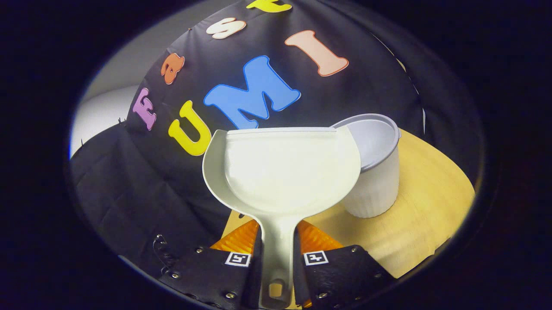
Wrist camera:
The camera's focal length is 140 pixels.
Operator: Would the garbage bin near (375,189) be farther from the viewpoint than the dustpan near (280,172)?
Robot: yep
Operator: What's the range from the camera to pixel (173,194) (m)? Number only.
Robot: 0.881
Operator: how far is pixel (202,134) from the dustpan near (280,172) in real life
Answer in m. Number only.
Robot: 0.716
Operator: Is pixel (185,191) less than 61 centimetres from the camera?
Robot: nope
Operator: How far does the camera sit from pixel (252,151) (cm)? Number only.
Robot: 17.6
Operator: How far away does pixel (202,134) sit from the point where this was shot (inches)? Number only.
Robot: 27.7
